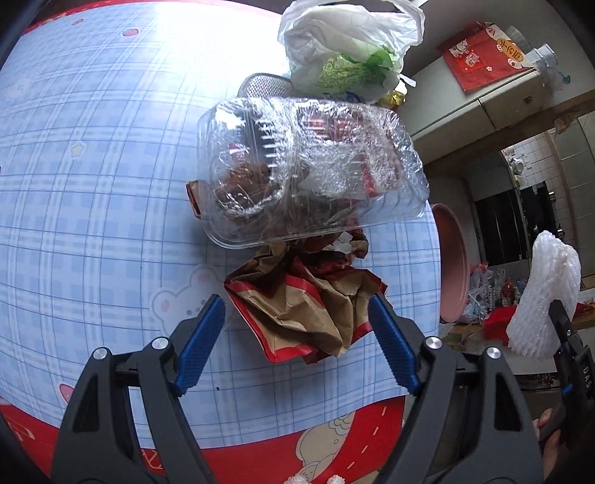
the surface at (366, 244) z-depth:
7.1 inches
the surface at (348, 236)-the surface at (468, 191) closer to camera:
the surface at (348, 236)
camera distance difference the surface at (203, 78) vs the surface at (174, 319):
1.9 inches
